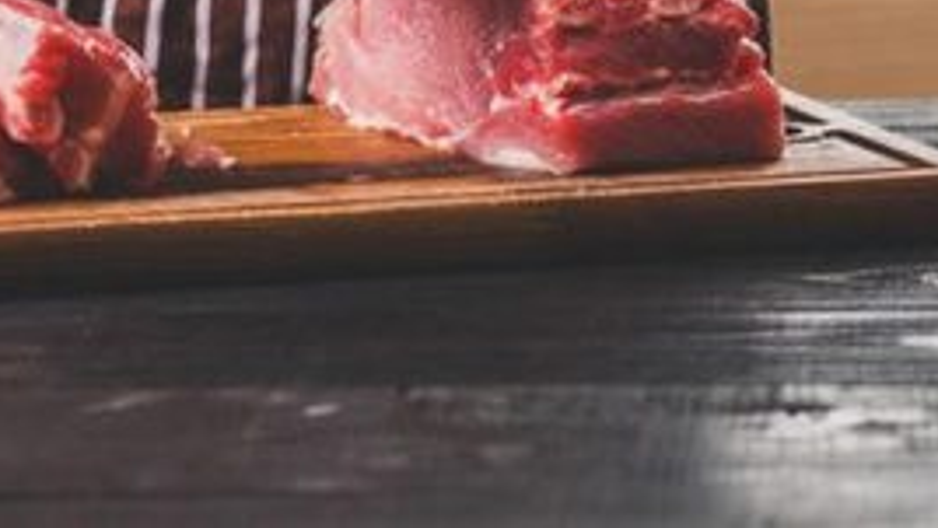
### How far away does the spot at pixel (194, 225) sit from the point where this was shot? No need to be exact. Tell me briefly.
Approximately 1.5 m.

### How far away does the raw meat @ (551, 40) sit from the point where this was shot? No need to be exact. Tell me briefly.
Approximately 1.5 m.

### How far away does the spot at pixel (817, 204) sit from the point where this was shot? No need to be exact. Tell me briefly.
Approximately 1.5 m.

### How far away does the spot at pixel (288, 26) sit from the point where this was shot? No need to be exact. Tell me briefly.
Approximately 1.8 m.

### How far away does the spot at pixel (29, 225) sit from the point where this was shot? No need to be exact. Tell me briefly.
Approximately 1.5 m.

